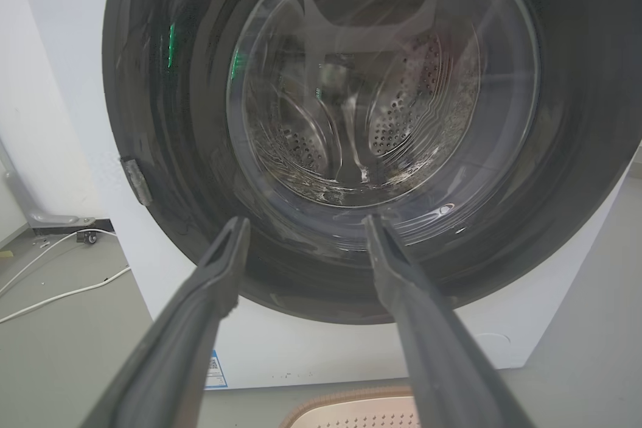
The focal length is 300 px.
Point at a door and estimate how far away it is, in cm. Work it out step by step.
Pixel: (565, 178)
Opposite edges: (121, 160), (630, 160)
Size in pixels = 630 - 121 = 509 px
True size ~ 49.7 cm
Distance from the camera = focal length * true size / size in pixels = 300 * 49.7 / 509 = 29.3 cm
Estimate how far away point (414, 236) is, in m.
0.374
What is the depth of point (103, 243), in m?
0.989
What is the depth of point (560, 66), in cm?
25.9
